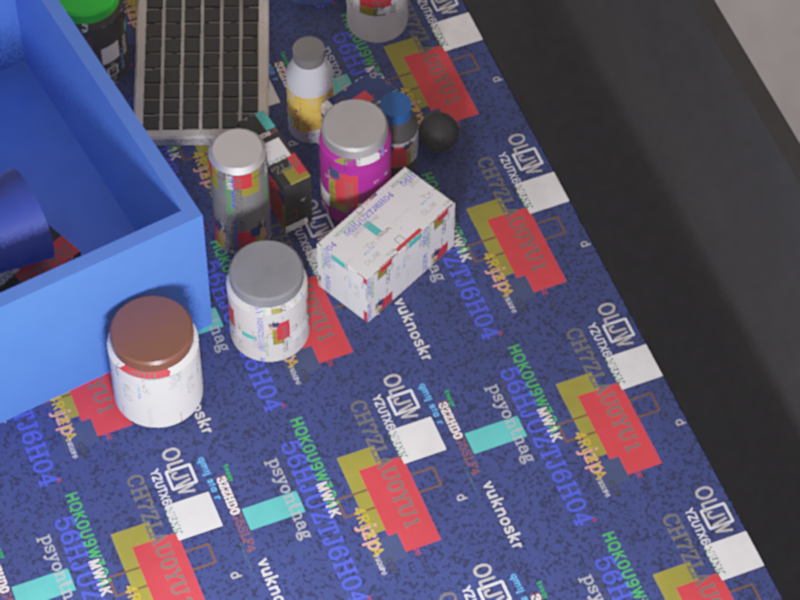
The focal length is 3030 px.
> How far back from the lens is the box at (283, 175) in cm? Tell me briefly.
Around 281 centimetres.
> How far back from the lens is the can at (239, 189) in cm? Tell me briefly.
Around 275 centimetres.
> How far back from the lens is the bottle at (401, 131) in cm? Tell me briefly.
Around 284 centimetres.
